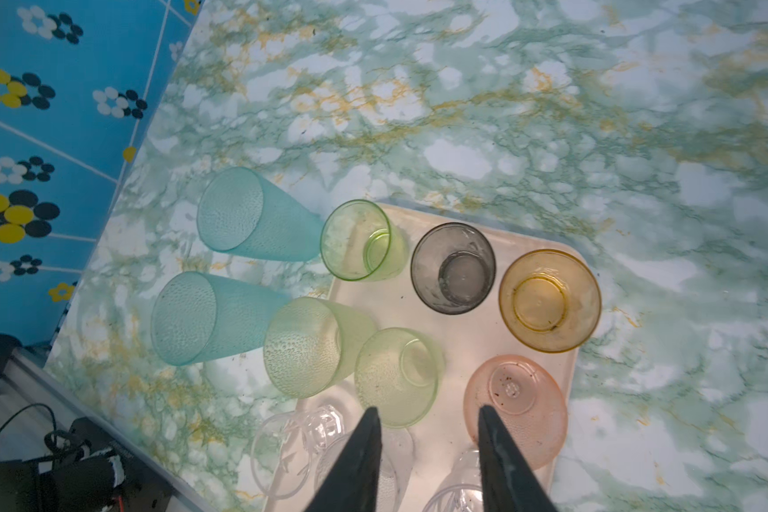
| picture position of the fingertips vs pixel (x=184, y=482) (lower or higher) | higher |
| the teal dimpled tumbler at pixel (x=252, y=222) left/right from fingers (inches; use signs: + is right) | -6.2 |
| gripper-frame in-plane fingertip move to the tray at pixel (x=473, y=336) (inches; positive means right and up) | (2.0, -5.0) |
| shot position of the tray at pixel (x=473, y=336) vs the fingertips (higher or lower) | higher |
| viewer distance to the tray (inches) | 12.2 |
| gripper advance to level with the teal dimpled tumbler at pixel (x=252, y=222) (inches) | 7.7 |
